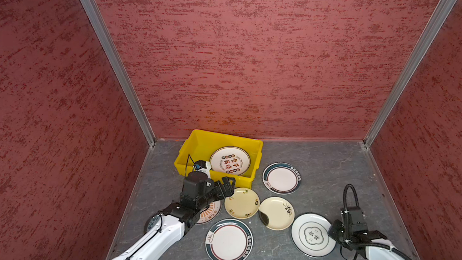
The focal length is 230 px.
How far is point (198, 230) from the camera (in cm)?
91.7
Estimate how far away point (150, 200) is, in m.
1.005
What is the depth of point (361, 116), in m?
1.166
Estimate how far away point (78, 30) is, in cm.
75.2
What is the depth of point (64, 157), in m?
0.683
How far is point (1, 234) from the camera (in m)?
0.509
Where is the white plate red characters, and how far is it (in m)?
(230, 160), 1.130 m
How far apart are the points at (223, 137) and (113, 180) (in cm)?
53.9
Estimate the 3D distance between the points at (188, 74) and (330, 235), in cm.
86.7
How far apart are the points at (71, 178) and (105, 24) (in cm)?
57.6
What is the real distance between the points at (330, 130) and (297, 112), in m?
0.233
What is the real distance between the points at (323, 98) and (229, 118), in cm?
47.1
